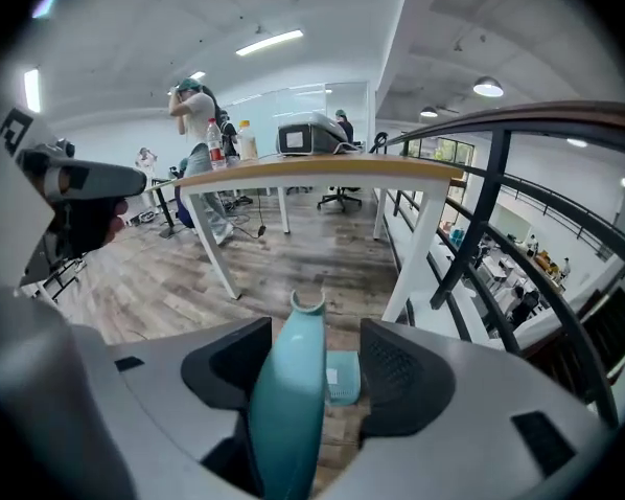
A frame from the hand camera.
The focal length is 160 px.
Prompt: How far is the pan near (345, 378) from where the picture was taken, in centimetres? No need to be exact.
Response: Its depth is about 55 centimetres.

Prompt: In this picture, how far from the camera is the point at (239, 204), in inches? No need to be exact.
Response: About 109 inches.

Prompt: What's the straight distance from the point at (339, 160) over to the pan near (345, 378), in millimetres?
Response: About 780 millimetres, straight-line.

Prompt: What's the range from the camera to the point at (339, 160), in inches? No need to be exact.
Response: Close to 13 inches.

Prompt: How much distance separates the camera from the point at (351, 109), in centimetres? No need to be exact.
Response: Around 283 centimetres.

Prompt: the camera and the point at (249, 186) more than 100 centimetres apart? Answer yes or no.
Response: No

